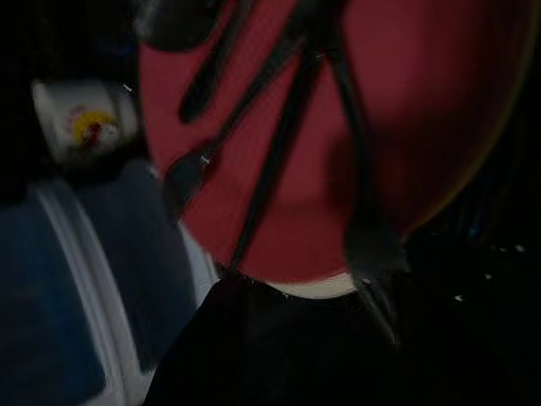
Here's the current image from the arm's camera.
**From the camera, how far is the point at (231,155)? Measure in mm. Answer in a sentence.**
The point at (231,155) has a depth from the camera of 241 mm.

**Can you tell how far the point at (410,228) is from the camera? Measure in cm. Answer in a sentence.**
The point at (410,228) is at a depth of 15 cm.

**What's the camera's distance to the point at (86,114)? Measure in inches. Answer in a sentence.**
Seen from the camera, the point at (86,114) lies at a depth of 15 in.

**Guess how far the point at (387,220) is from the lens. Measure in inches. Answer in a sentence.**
The point at (387,220) is at a depth of 5 in.

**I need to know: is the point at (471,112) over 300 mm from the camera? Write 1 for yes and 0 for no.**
0

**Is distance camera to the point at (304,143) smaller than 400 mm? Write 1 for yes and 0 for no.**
1

